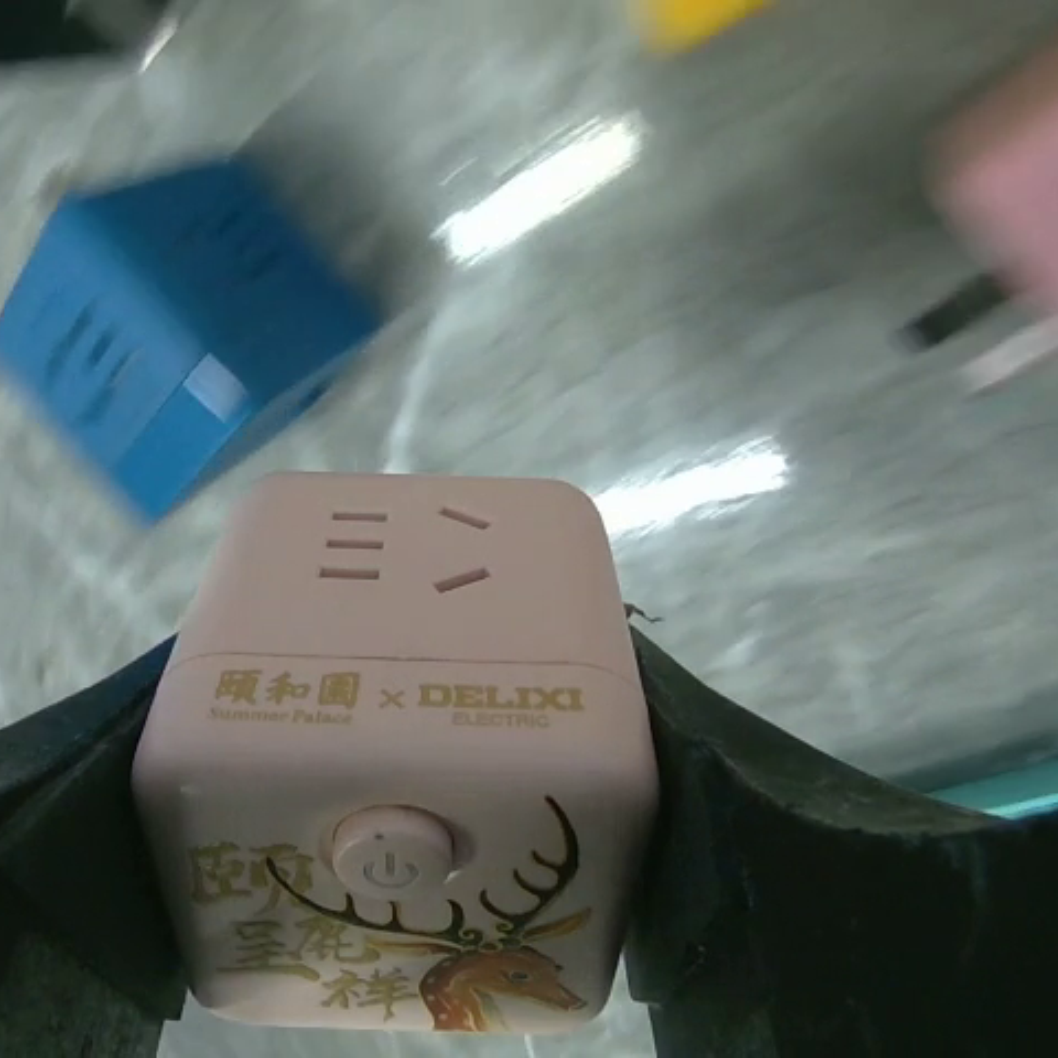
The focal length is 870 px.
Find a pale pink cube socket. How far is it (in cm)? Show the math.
Position in the image: (408, 706)
Edge pixels: (138, 744), (661, 760)
Size in pixels = √((661 − 138)² + (760 − 744)²) = 523 px
Actual size ≈ 5.6 cm
Distance from the camera = focal length × actual size / size in pixels = 870 × 5.6 / 523 = 9.3 cm
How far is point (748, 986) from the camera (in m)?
0.07
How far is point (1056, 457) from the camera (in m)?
0.17
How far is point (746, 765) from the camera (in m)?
0.08
